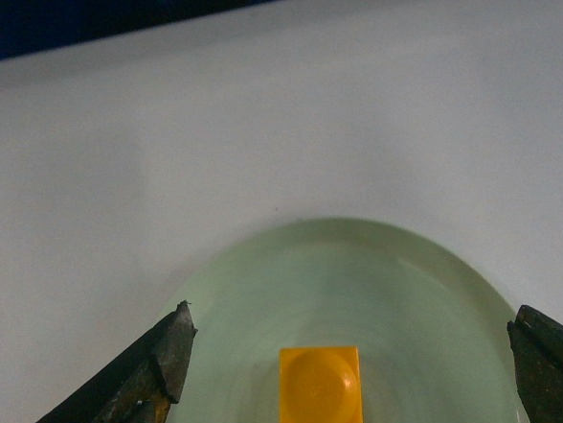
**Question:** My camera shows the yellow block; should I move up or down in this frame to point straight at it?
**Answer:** down

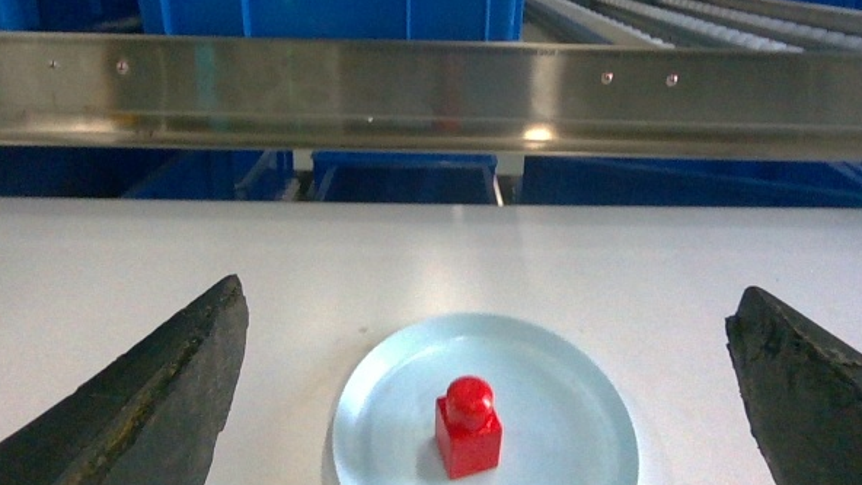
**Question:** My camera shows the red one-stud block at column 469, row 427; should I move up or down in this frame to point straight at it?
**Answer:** down

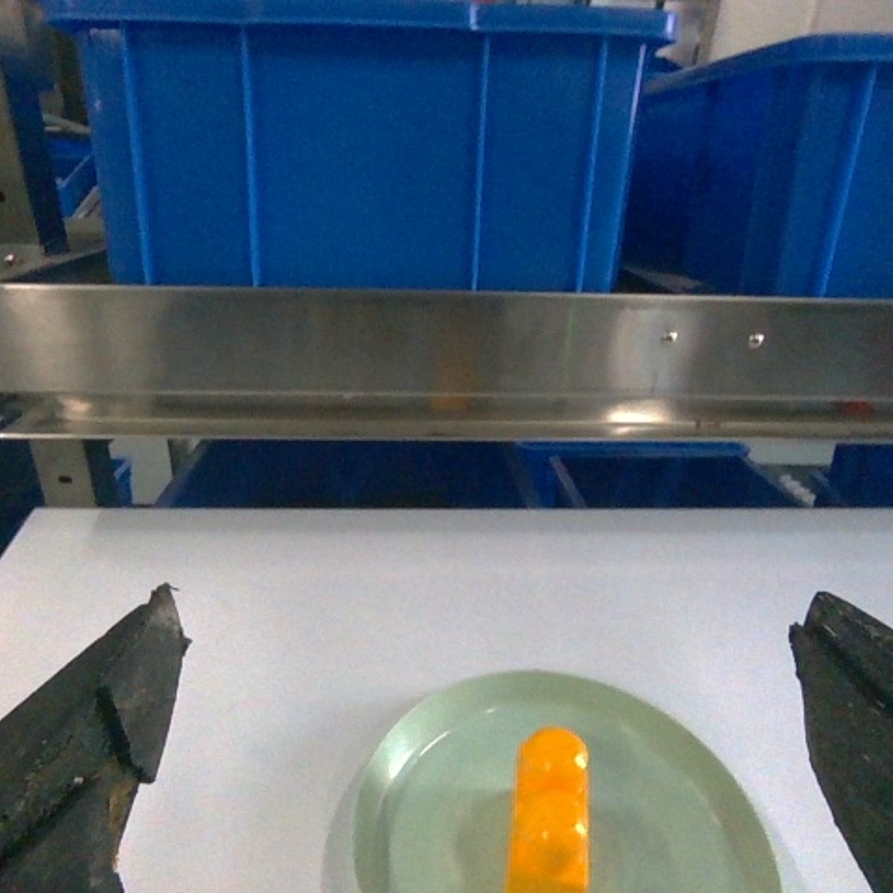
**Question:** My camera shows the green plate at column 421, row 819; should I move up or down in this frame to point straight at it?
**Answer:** down

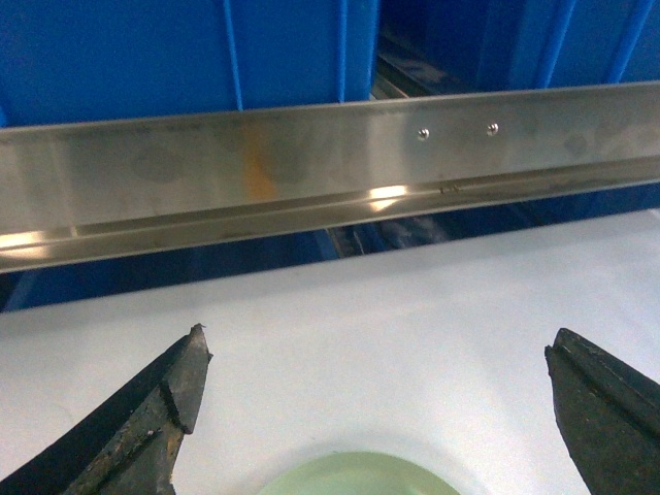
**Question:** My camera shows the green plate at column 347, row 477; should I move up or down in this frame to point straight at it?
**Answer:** down

